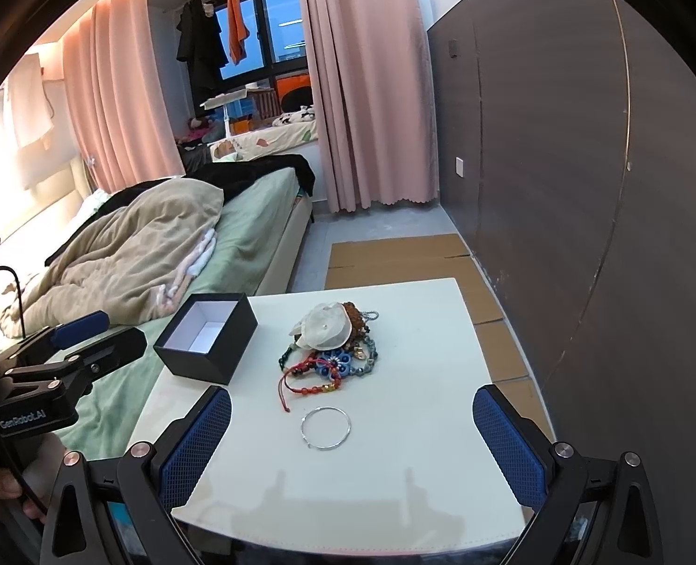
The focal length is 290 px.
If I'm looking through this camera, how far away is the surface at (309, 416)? approx. 27.9 centimeters
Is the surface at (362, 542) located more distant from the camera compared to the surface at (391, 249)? no
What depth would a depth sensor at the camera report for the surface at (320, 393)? approx. 30.2 centimeters
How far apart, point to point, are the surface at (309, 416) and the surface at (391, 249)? approx. 120.1 centimeters
